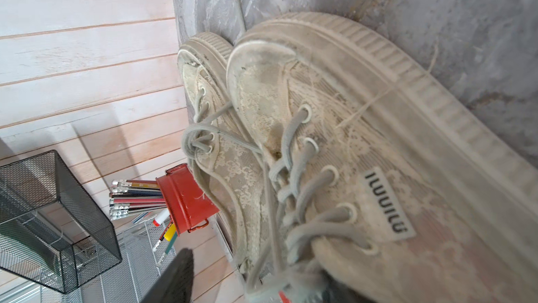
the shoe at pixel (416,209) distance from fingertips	6.3 centimetres.
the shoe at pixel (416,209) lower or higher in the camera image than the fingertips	Higher.
